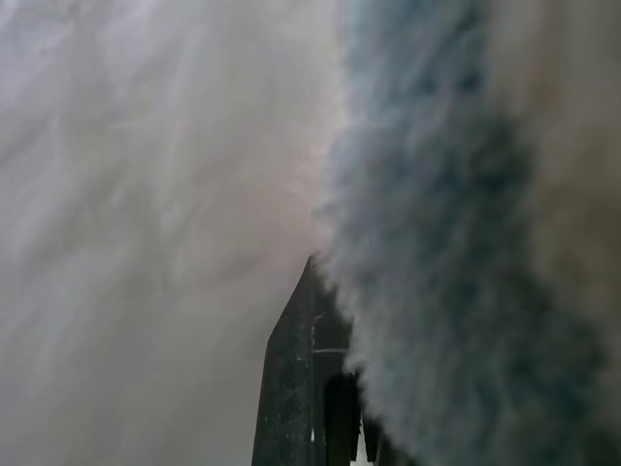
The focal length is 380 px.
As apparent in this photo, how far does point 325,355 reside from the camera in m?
0.061

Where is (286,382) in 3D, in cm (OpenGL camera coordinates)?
(-0.4, -2.3, -5.9)

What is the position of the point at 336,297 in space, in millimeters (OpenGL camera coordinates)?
(5, -11, -69)

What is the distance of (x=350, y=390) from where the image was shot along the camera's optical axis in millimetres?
62

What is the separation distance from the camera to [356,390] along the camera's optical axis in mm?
63

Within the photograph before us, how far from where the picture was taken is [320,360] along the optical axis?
6.1cm

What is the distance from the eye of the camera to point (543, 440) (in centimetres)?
6.2

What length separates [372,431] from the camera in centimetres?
6.4

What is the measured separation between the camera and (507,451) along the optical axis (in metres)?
0.061

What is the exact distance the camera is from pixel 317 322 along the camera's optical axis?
2.56 inches

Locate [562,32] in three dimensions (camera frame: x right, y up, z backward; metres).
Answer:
(0.065, 0.052, -0.098)

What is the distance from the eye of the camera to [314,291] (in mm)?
69
